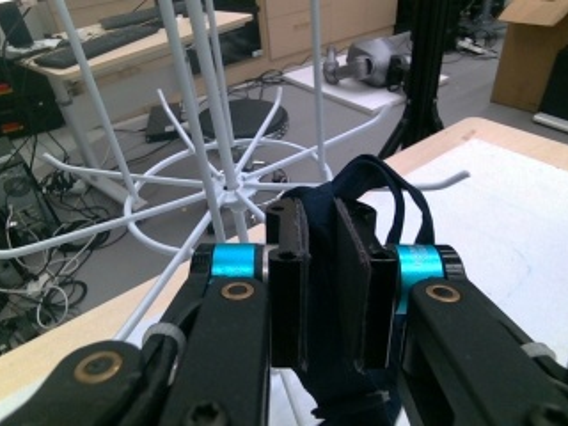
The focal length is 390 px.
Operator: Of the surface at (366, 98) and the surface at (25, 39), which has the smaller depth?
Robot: the surface at (25, 39)
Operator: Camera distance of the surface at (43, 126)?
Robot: around 2.34 m
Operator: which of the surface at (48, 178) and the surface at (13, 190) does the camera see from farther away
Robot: the surface at (48, 178)
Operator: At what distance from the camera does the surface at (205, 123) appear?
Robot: around 1.27 m
